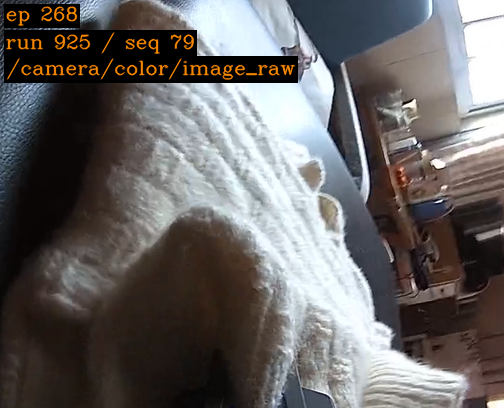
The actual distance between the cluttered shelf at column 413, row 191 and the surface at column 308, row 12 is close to 1.12 metres.
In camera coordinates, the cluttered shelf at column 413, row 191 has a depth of 1.76 metres.
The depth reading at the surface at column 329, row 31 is 1.00 metres.
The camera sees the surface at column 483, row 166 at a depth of 1.67 metres.
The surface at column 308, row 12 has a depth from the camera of 0.94 metres.
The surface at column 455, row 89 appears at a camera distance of 1.59 metres.
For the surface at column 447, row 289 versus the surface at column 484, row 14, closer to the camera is the surface at column 484, row 14.
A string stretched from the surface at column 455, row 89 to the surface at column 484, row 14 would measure 0.40 metres.
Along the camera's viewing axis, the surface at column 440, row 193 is 1.76 metres out.
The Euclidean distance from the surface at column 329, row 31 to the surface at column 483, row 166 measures 1.15 metres.
